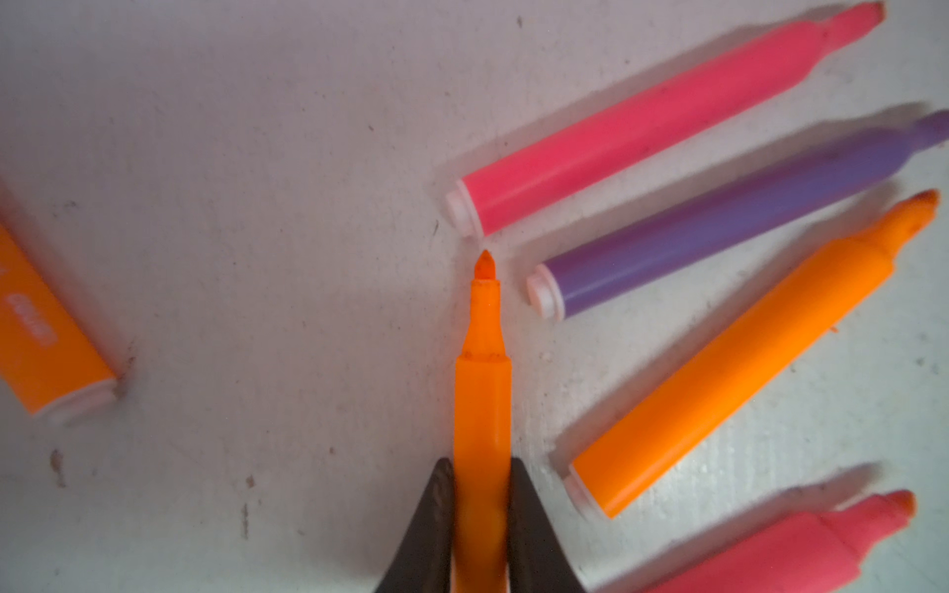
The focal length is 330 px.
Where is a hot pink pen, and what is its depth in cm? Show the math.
Pixel: (697, 100)
Opposite edges: (654, 86), (680, 140)
Apparent size = √((680 - 654)² + (140 - 86)²) = 60 px
Real size ≈ 1.4 cm
Distance from the camera = focal length × real size / apparent size = 330 × 1.4 / 60 = 7.7 cm
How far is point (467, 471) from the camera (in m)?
0.08
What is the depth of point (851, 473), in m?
0.10
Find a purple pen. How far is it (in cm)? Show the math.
Pixel: (792, 188)
Opposite edges: (730, 183), (752, 237)
Apparent size = √((752 - 730)² + (237 - 183)²) = 58 px
Real size ≈ 1.4 cm
Distance from the camera = focal length × real size / apparent size = 330 × 1.4 / 58 = 8.0 cm
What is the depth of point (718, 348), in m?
0.09
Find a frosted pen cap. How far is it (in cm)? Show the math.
Pixel: (545, 295)
Opposite edges: (537, 266), (551, 317)
Apparent size = √((551 - 537)² + (317 - 266)²) = 53 px
Real size ≈ 1.3 cm
Distance from the camera = focal length × real size / apparent size = 330 × 1.3 / 53 = 8.1 cm
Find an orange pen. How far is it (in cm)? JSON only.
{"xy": [700, 396], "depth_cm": 8.5}
